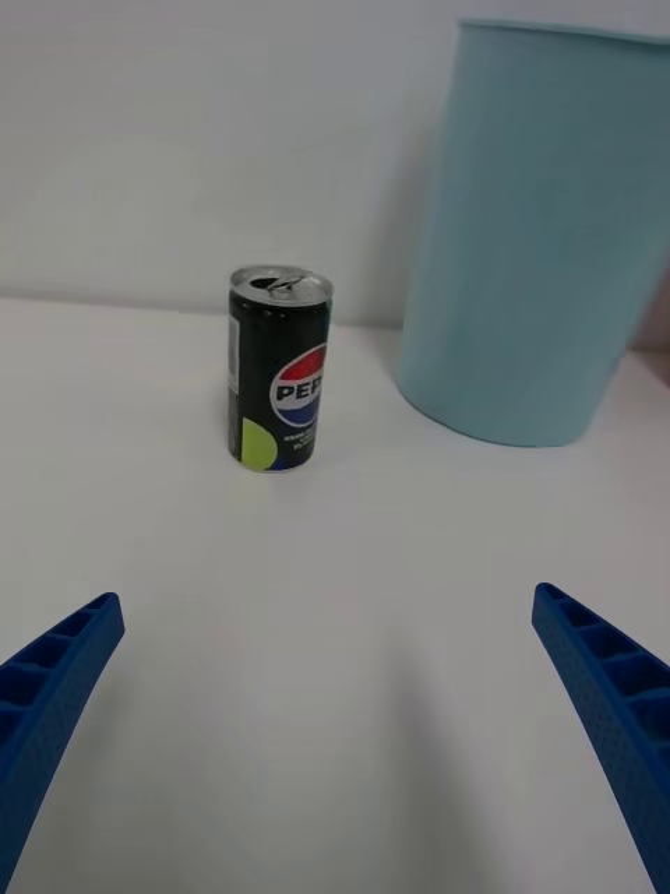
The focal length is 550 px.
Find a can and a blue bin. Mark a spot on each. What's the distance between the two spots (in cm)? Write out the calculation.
Can: pixel (281, 370), depth ~ 27.4 cm
Blue bin: pixel (545, 236), depth ~ 29.0 cm
Offset in the image plane ~ 15.7 cm
Depth offset = 29.0 - 27.4 = 1.6 cm
Straight-line distance = sqrt(offset in the image plane**2 + depth offset**2) = sqrt(15.7**2 + 1.6**2) = 15.8 cm
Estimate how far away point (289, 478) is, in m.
0.311
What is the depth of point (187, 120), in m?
0.402
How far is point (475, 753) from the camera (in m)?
0.197
